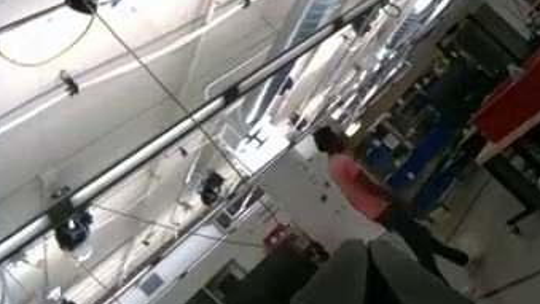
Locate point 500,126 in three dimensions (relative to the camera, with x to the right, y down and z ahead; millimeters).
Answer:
(1306, -145, 2808)

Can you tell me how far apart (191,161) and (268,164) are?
30.79 inches

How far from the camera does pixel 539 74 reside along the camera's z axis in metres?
2.552

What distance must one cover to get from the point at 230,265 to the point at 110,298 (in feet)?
3.691

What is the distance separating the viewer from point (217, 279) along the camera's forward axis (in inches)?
190.50

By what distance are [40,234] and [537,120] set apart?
8.371 ft

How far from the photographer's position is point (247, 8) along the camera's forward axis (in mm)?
4214

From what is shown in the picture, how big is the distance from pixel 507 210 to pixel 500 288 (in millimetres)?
1372

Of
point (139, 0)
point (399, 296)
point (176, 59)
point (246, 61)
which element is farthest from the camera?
point (246, 61)

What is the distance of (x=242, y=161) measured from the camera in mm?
5312

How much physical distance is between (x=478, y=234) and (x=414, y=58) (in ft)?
6.383

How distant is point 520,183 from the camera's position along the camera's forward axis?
309.4cm

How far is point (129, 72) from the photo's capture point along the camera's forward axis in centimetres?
372.4

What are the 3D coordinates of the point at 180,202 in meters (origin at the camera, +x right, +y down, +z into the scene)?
(-0.873, 0.511, 5.238)

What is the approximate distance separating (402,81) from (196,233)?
256.7cm

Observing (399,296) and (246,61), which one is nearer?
(399,296)

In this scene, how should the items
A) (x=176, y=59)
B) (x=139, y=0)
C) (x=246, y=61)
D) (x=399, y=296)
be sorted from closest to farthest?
(x=399, y=296) → (x=139, y=0) → (x=176, y=59) → (x=246, y=61)

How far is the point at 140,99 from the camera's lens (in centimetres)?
410.9

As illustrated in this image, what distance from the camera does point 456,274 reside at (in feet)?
15.420

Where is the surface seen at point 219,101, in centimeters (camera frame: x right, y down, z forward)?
(-29.5, -30.2, 314.6)

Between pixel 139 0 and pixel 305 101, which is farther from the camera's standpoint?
pixel 305 101

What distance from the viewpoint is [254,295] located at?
2912 mm

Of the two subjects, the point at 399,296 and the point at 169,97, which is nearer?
the point at 399,296
